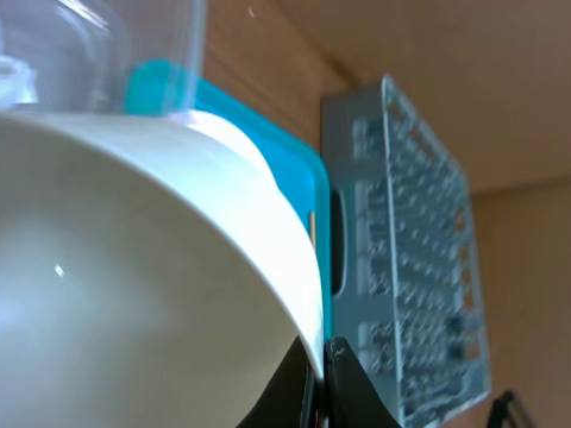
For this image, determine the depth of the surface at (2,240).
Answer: Approx. 124 mm.
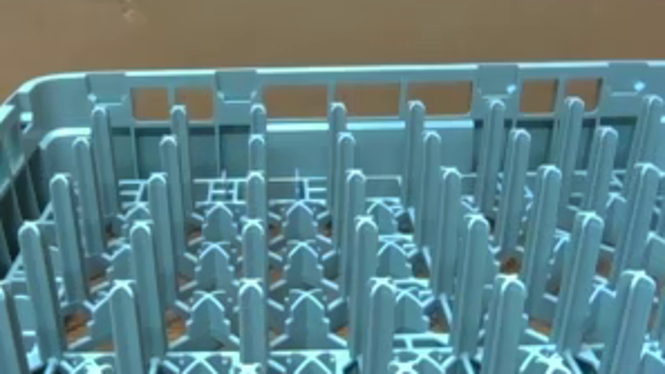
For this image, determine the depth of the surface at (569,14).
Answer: Approx. 593 mm.
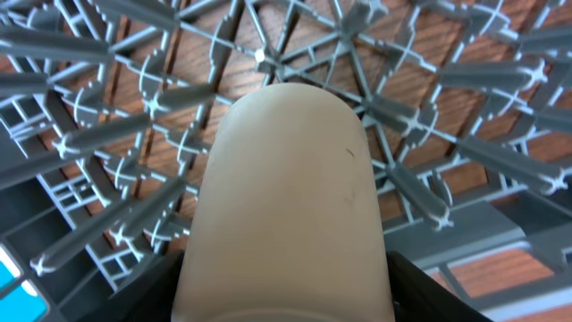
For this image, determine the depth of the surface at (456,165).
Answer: Approx. 212 mm.
